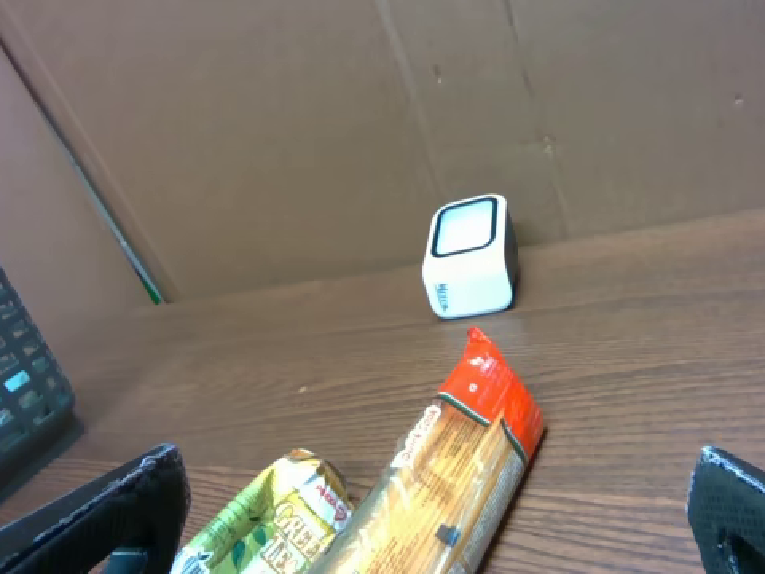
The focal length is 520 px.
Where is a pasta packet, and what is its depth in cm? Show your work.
Pixel: (421, 528)
Edges: (396, 451), (500, 520)
Span in pixels = √((500 − 396)² + (520 − 451)²) = 125 px
Physical span ≈ 7.0 cm
Distance from the camera = focal length × physical span ÷ span in pixels = 520 × 7.0 ÷ 125 = 29.1 cm
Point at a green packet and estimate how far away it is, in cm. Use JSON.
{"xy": [276, 525], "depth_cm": 31.4}
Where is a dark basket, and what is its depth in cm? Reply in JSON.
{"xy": [0, 385], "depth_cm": 52.4}
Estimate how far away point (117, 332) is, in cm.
94.3
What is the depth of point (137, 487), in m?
0.080
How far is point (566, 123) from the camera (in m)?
0.572
